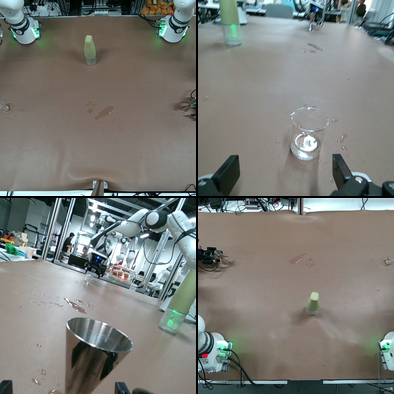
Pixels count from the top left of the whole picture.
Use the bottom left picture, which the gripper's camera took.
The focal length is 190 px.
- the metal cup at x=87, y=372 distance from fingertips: 5.2 cm
